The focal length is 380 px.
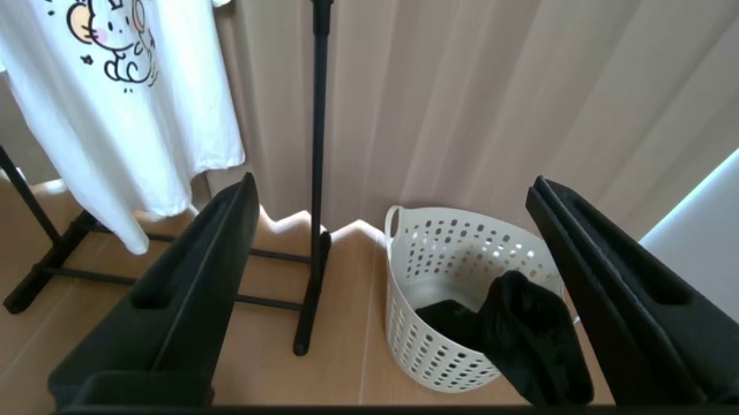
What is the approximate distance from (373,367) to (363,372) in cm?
3.1

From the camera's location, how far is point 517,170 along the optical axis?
100.2 cm

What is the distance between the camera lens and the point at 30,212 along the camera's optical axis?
1146 millimetres

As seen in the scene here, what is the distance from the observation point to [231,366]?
918mm

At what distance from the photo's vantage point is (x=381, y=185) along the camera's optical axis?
3.541 feet

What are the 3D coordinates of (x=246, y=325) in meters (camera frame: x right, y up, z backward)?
(-0.321, -0.311, -0.991)

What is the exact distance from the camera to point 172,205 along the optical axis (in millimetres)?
855

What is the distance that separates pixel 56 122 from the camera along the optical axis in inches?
23.38

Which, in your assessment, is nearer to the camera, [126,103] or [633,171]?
[126,103]

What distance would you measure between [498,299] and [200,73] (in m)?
0.785

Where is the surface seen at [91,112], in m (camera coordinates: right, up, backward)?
(-0.493, 0.175, -0.658)

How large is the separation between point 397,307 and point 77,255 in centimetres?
94.9

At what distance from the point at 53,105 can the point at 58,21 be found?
12.7 centimetres

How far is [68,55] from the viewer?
58.6cm

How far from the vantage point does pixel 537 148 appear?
3.100 feet

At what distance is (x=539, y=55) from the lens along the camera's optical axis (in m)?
0.772

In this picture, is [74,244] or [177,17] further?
[74,244]

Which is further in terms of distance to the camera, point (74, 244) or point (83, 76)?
point (74, 244)

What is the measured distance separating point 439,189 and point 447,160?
0.107 m

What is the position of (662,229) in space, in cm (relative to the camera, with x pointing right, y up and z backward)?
(87.8, -6.0, -109.1)

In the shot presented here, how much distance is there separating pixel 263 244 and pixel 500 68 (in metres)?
0.833
